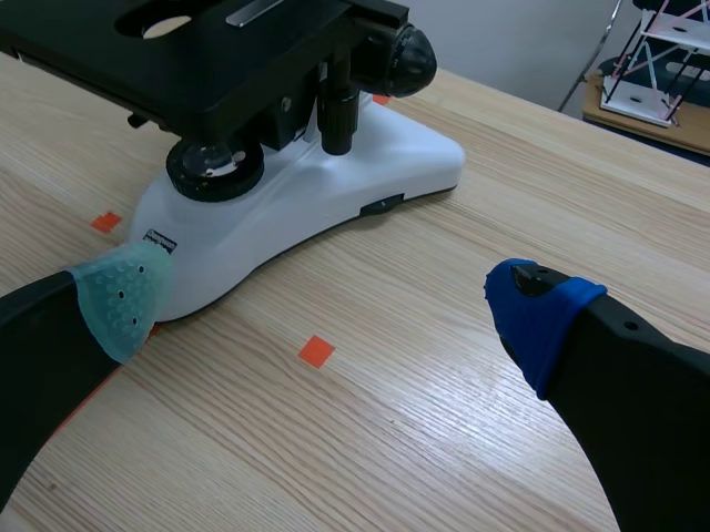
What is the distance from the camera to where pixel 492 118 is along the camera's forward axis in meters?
0.48

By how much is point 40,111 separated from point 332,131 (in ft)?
1.13

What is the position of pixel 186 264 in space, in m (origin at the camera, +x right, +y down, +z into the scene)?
(-0.112, 0.000, 0.277)

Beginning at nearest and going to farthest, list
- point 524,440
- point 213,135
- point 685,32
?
point 213,135 → point 524,440 → point 685,32

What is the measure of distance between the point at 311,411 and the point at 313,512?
0.190 ft

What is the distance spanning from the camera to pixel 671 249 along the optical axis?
1.247ft

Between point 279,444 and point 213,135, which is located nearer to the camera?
point 213,135

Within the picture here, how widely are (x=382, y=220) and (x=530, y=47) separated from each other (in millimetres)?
1179

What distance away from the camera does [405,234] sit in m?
0.37

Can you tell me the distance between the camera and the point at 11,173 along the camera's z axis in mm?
382

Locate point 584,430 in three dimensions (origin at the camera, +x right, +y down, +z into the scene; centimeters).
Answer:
(4.6, 3.4, 8.8)

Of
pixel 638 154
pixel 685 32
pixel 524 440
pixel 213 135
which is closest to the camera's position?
pixel 213 135

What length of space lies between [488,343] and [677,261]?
20.0 centimetres

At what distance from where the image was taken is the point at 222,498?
24.8 cm

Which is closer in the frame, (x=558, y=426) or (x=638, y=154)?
(x=558, y=426)

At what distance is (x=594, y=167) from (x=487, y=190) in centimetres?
12.4

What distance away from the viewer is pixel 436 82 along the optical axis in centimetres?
51.2

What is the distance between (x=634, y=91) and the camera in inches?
40.18

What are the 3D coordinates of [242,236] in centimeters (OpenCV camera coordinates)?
(-7.9, -1.8, 28.7)

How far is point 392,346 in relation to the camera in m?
0.31

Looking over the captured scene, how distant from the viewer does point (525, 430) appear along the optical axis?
28.2cm

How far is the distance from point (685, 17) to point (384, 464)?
1142mm

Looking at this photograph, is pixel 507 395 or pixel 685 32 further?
pixel 685 32
